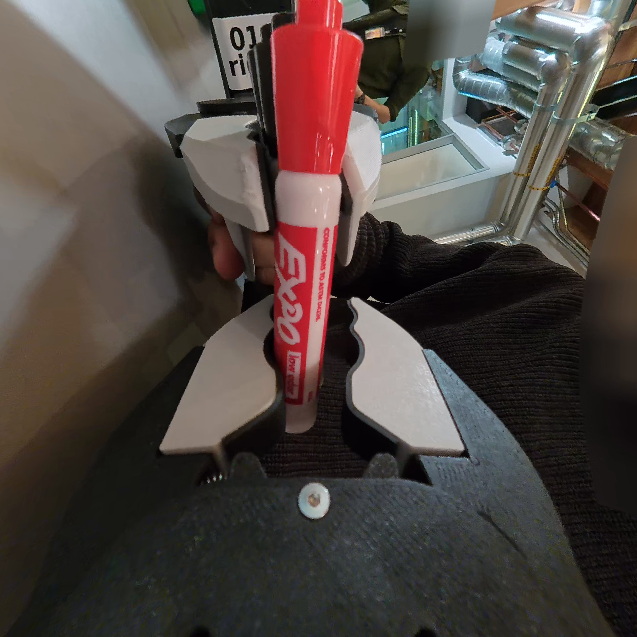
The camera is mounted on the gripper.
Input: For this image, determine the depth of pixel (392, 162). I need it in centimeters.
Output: 358.8 centimeters.
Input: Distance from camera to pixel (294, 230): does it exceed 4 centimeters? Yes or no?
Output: Yes.
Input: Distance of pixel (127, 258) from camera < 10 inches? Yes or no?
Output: Yes.
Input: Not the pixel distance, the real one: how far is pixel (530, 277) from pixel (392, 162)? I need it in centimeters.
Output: 395.3 centimeters.
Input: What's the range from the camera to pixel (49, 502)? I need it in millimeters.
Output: 72 millimeters.
